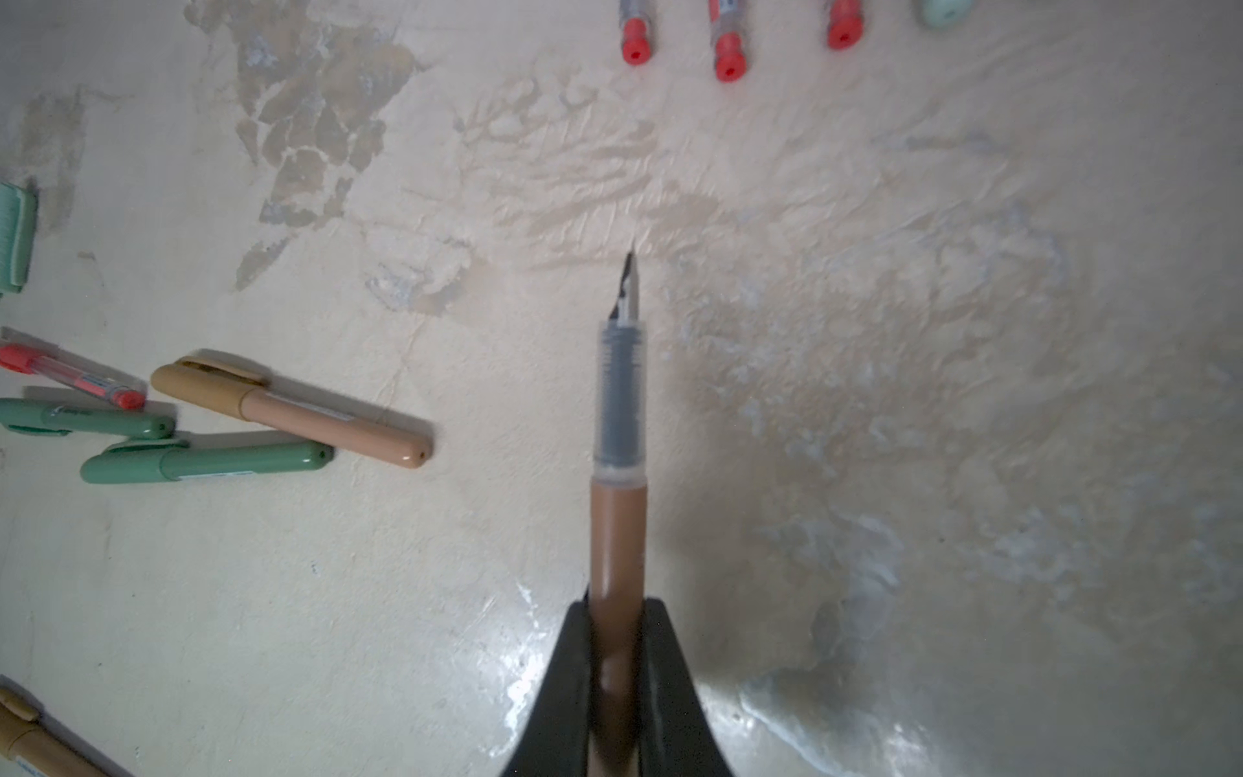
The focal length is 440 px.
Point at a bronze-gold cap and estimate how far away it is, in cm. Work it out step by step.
Pixel: (201, 381)
Opposite edges: (200, 406), (215, 361)
Size in the image = sqrt((215 - 200)^2 + (406 - 361)^2) = 47 px
Real size: about 2.0 cm
Distance from the camera = focal length * real size / size in the image = 440 * 2.0 / 47 = 18.7 cm
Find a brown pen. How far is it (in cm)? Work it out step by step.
Pixel: (619, 481)
Opposite edges: (591, 512), (646, 513)
Size in the image = sqrt((646 - 591)^2 + (513 - 512)^2) = 55 px
Real size: about 1.1 cm
Distance from the camera = focal length * real size / size in the image = 440 * 1.1 / 55 = 8.8 cm
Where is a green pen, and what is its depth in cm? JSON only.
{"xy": [110, 422], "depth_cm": 19.6}
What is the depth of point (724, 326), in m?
0.119
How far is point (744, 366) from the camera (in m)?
0.116
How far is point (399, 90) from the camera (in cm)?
16.4
